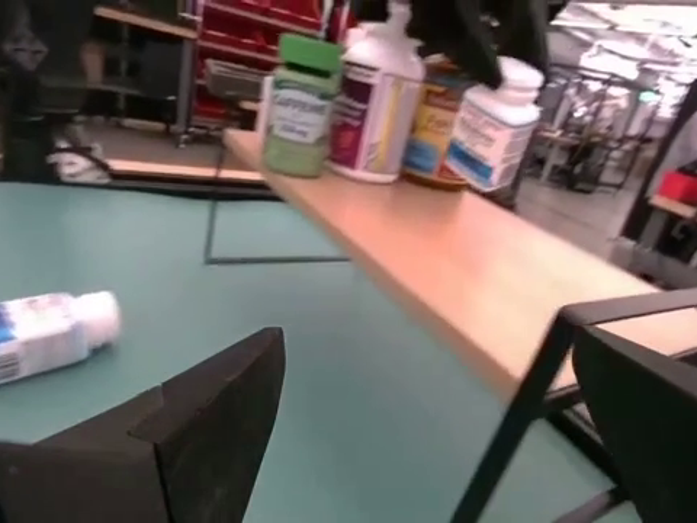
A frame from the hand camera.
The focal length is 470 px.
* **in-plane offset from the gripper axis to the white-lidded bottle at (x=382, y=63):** 11 millimeters left, 72 millimeters up.
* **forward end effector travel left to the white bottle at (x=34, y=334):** 160 millimeters.
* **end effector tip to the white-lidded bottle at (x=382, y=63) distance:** 281 millimeters.
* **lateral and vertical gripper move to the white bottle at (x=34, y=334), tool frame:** 228 millimeters left, 88 millimeters down.
